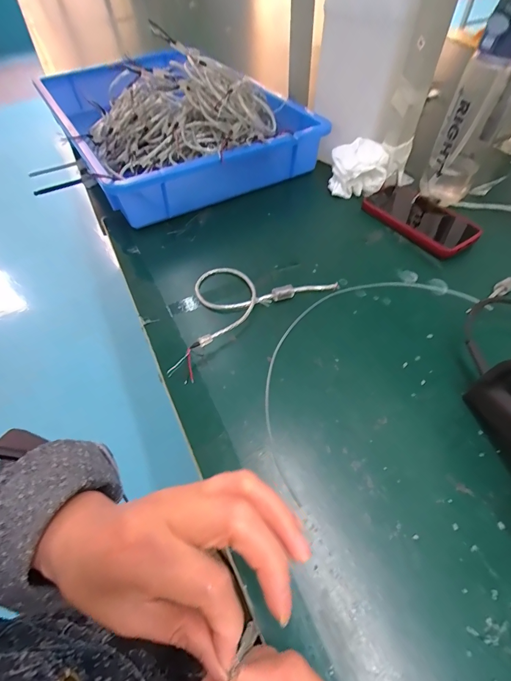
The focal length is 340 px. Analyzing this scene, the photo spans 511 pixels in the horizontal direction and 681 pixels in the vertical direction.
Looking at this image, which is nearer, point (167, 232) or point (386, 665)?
point (386, 665)

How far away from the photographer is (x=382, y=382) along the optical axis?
361 millimetres

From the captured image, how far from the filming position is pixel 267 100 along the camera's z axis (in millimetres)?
573

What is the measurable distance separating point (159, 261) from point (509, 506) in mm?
490

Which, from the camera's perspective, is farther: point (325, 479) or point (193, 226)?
point (193, 226)

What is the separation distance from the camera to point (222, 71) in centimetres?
52.4

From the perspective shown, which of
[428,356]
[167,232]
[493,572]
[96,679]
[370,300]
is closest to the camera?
[96,679]

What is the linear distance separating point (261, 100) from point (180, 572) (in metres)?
0.650

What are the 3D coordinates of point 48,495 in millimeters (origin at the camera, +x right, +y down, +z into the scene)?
(-128, 96, 207)

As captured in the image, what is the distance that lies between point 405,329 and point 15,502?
396mm

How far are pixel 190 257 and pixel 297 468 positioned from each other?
341mm

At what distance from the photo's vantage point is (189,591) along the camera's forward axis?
0.143 meters

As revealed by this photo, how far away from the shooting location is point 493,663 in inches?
9.23

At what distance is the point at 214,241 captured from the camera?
518 mm

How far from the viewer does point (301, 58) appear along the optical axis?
62.3cm

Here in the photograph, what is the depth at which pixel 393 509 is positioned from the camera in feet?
0.953

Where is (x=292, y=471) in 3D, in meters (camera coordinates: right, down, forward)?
(0.034, 0.120, 0.307)

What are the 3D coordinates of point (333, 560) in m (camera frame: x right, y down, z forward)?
(0.063, 0.177, 0.270)

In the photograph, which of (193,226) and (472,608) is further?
(193,226)

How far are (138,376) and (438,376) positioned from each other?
6.888ft

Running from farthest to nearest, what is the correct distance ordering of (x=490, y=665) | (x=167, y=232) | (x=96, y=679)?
(x=167, y=232), (x=490, y=665), (x=96, y=679)

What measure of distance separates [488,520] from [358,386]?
0.508 ft

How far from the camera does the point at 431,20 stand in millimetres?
406
